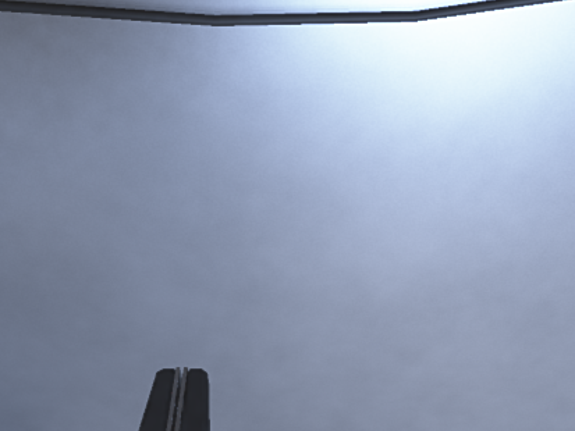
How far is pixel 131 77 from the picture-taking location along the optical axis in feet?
0.720

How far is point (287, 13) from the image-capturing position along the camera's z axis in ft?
0.671

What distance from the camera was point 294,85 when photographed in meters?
0.220

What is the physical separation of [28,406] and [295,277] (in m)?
0.180

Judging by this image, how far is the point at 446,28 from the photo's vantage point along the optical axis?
207 millimetres

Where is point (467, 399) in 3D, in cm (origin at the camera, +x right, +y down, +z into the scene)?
(9.5, 9.8, 33.2)

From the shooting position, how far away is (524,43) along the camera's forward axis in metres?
0.209

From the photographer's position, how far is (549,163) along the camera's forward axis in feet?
0.782

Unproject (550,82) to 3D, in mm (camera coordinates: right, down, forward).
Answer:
(90, -45, 218)

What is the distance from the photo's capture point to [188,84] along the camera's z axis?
22.1cm

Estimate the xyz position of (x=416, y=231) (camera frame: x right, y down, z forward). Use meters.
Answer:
(0.053, 0.007, 0.260)

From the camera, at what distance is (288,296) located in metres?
0.286

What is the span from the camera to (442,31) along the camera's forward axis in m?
0.207
